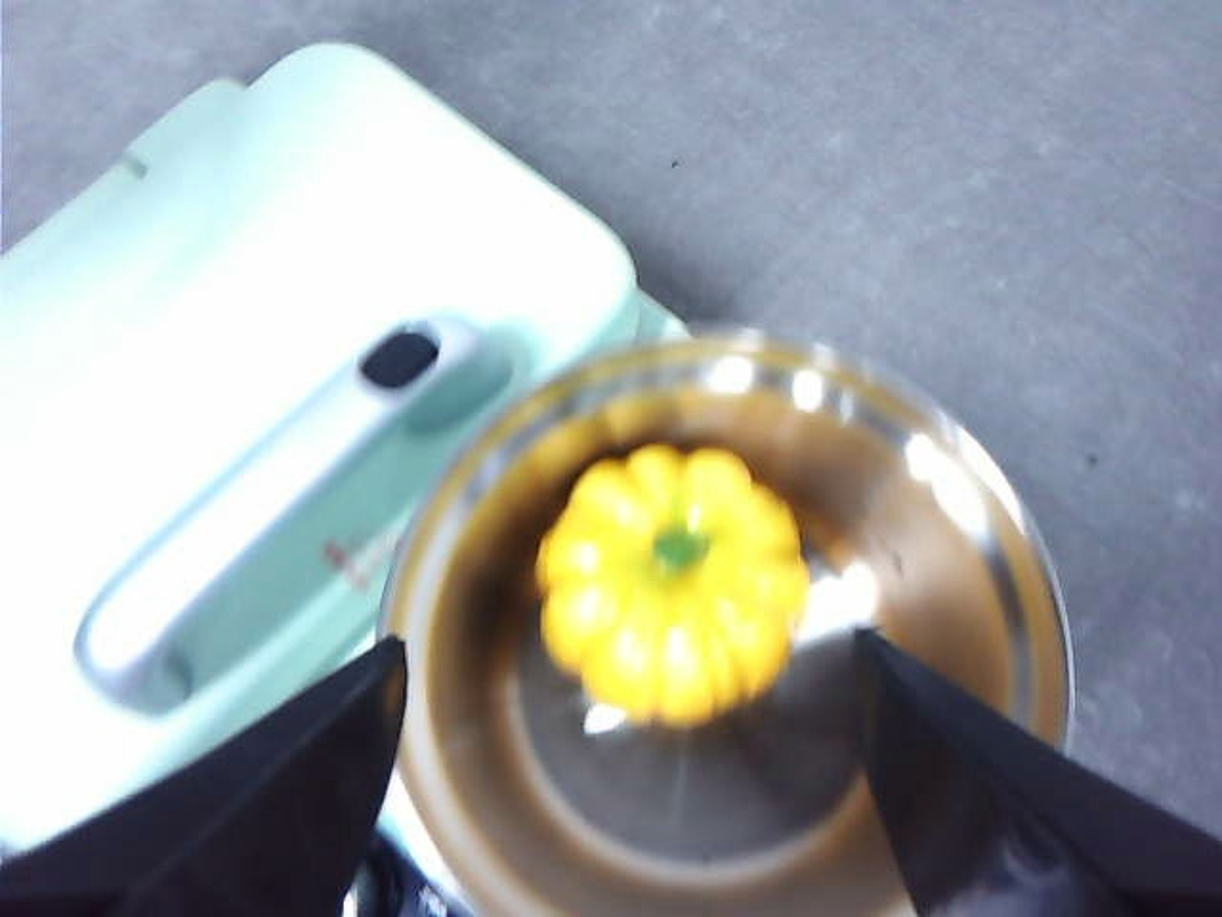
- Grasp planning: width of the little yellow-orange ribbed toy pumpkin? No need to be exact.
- Roughly 8 centimeters.
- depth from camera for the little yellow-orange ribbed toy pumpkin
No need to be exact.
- That's 23 centimeters.
